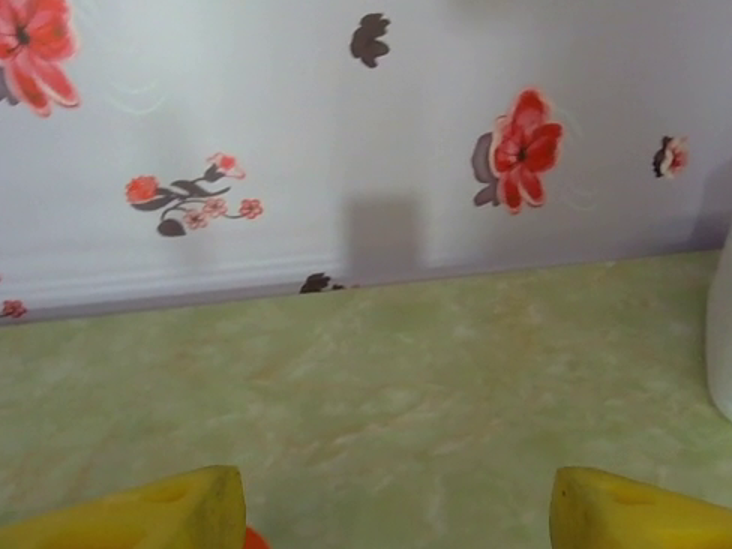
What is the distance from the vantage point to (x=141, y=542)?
70mm

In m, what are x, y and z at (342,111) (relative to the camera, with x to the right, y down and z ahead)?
(-0.020, -0.140, 0.510)

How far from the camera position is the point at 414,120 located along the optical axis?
522 mm

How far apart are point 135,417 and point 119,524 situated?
39.3 cm

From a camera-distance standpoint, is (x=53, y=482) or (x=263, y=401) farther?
(x=263, y=401)

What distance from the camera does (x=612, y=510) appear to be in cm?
7.3

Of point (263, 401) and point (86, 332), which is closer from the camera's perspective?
point (263, 401)

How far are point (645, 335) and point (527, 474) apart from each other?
192 mm

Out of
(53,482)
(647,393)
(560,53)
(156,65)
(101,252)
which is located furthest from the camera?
(101,252)

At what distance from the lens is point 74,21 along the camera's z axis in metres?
0.45

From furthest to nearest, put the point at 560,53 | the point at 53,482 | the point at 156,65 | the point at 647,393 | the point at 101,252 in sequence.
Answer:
the point at 101,252 → the point at 560,53 → the point at 156,65 → the point at 647,393 → the point at 53,482

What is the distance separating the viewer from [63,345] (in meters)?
0.51

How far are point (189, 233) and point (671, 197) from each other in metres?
0.48

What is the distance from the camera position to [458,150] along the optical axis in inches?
21.28

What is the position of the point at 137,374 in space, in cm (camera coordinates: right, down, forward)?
(-18.2, 7.9, 47.5)

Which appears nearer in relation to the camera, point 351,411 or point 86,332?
point 351,411

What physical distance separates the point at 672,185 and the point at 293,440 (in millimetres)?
454

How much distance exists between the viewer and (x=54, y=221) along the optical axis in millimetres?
529

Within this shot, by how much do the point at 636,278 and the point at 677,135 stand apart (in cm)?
14.5

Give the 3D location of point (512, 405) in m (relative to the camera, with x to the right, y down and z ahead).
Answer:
(0.107, 0.096, 0.426)

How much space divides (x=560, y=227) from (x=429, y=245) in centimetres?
13.7

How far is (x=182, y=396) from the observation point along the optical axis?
0.45m

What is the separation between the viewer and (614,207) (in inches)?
23.27
